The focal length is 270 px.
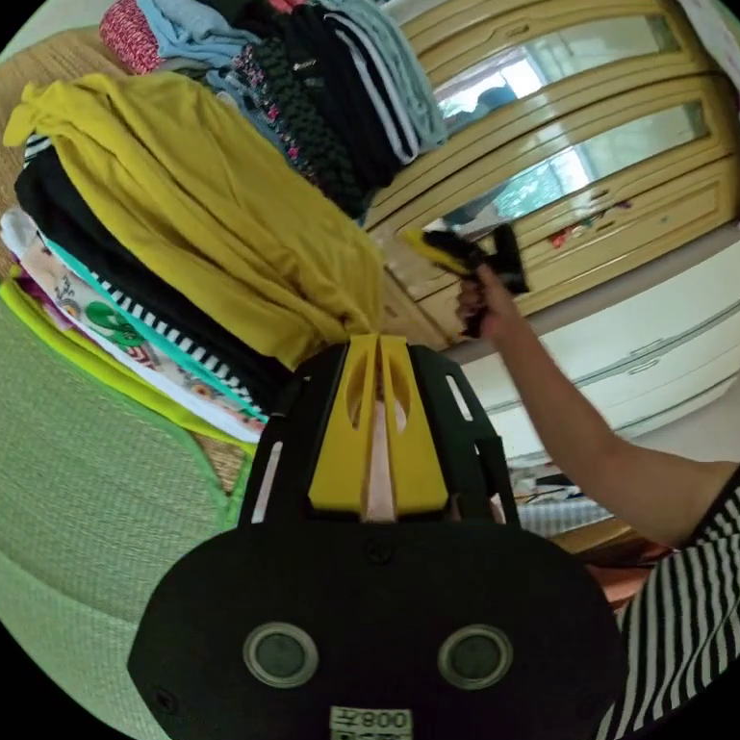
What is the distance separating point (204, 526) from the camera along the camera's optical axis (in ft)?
0.96

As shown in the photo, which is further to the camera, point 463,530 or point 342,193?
point 342,193

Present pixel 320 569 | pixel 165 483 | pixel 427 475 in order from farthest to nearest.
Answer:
pixel 165 483 > pixel 427 475 > pixel 320 569

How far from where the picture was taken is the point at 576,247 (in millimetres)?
892

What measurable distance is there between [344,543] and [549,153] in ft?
3.87

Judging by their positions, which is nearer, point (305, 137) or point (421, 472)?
point (421, 472)

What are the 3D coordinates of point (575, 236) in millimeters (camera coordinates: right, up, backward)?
(869, 547, -852)

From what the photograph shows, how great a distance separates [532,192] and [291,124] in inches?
34.82

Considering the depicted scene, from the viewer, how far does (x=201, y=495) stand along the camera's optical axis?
1.001ft

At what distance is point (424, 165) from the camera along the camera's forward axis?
2.514 feet

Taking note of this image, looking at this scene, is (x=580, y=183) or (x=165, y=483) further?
(x=580, y=183)

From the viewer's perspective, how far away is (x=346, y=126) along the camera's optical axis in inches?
14.83

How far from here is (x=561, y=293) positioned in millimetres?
1098

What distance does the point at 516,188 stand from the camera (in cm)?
76.9

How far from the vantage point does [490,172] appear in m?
0.74

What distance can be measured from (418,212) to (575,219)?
2.181 feet

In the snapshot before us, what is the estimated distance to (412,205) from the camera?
900mm

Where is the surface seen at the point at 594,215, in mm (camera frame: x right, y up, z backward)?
(920, 615, -757)

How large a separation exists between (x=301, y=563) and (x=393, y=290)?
1.26m

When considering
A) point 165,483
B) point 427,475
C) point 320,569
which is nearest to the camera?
point 320,569

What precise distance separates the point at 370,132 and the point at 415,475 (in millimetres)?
572

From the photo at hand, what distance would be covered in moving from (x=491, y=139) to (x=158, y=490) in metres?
1.21

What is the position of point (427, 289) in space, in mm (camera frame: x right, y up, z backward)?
(267, 370, -1197)
